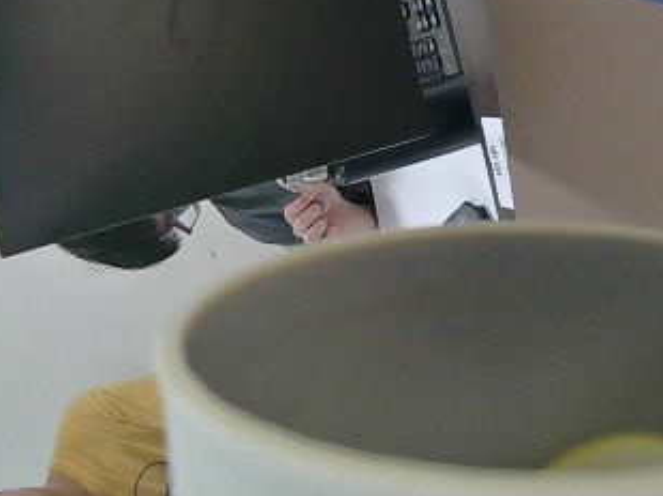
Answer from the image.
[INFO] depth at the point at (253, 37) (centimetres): 71
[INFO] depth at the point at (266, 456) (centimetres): 9
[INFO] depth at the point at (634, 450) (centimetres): 14
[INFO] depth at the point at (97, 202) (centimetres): 68
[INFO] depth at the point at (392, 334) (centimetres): 15
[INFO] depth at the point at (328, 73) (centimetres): 73
